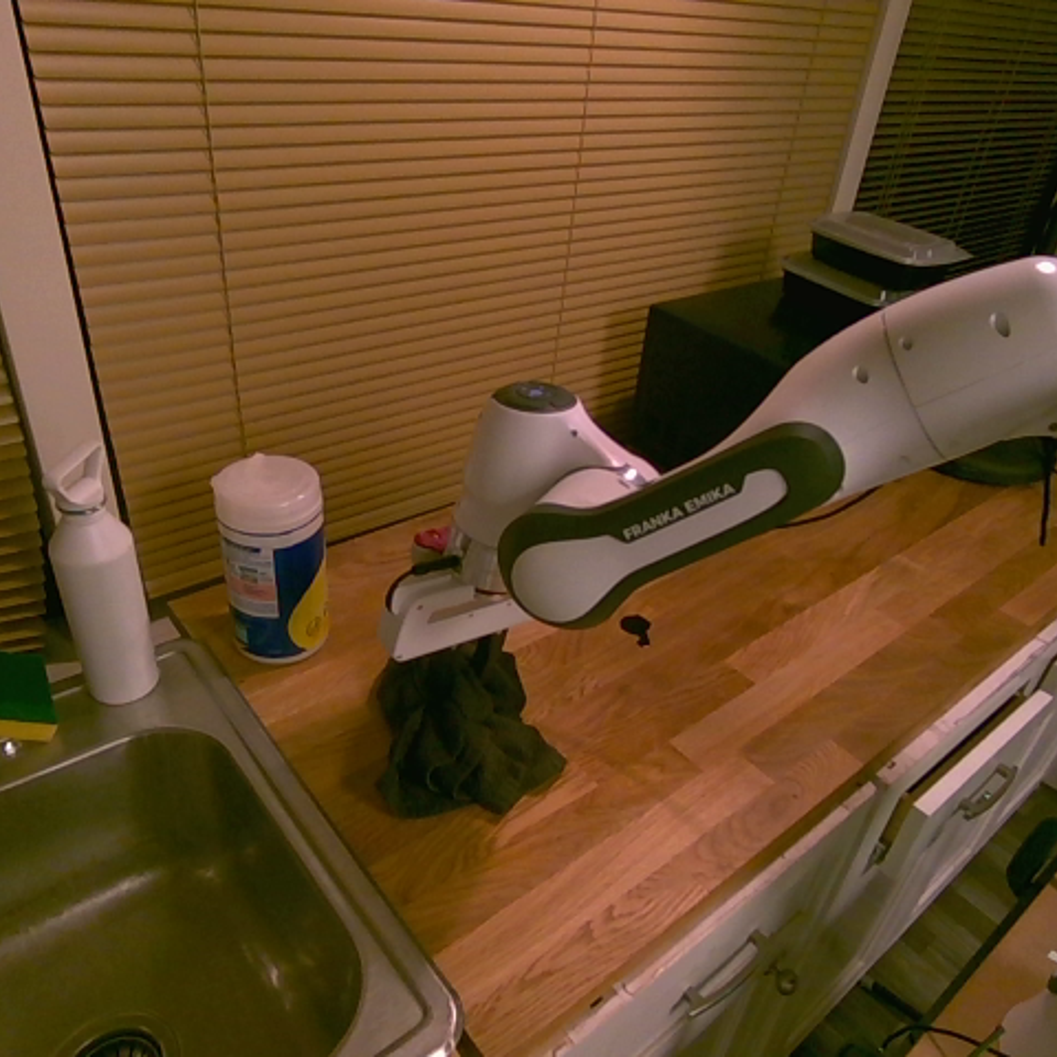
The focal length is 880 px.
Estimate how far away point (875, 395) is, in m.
0.552
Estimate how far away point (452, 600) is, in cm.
77.9
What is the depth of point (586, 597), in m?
0.629
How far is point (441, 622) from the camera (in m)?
0.789
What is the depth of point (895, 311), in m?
0.564
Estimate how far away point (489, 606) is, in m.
0.818
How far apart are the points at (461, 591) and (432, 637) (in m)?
0.053
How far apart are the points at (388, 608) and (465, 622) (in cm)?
7.5
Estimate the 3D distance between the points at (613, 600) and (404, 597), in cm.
21.2
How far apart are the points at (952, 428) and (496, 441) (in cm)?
32.8
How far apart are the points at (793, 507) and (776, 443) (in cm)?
4.4
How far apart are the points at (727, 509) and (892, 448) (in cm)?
11.0
